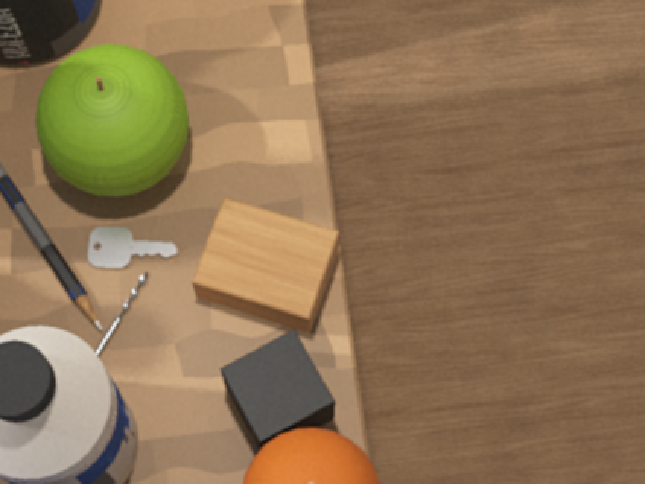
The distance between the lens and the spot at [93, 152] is 61 cm.
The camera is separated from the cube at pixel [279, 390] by 59 cm.
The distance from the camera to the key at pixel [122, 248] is 65 cm.
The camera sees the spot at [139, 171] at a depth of 62 cm.
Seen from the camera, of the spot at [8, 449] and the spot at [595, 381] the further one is the spot at [595, 381].
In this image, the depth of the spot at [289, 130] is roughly 68 cm.
